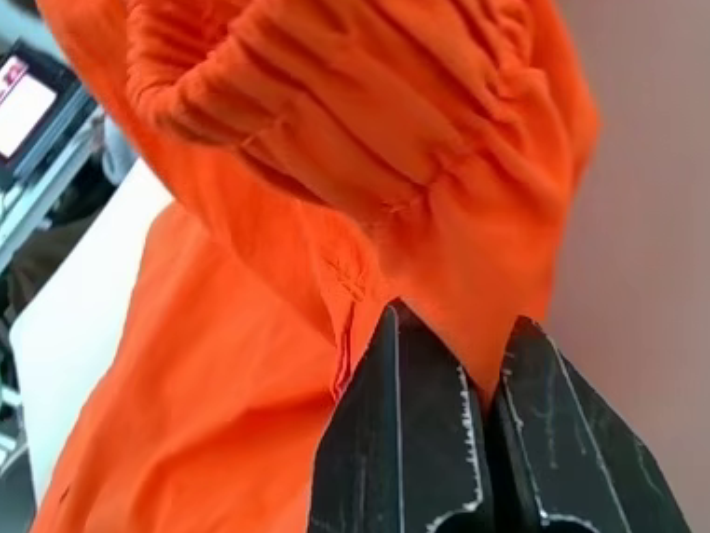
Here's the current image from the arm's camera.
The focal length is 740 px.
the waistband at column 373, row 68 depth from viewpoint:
6.6cm
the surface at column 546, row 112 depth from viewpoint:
7.2cm
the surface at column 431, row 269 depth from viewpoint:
7.2cm
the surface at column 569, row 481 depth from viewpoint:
6.0cm
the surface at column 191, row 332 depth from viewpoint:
27.6cm
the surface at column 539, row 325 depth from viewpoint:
7.3cm
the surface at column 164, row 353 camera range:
27.4cm
